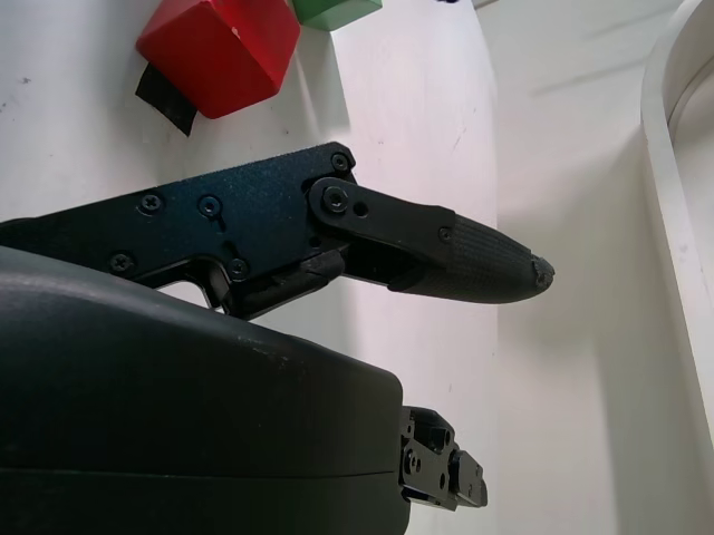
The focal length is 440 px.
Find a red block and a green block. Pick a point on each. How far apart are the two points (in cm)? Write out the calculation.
Red block: pixel (224, 50), depth ≈ 17.4 cm
Green block: pixel (328, 16), depth ≈ 27.5 cm
Difference across the image ≈ 7.9 cm
Depth difference = 27.5 − 17.4 = 10.1 cm
Distance = √(difference across the image² + depth difference²) = √(7.9² + 10.1²) = 12.8 cm
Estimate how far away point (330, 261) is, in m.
0.090
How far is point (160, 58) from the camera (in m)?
0.181
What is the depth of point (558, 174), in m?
0.644
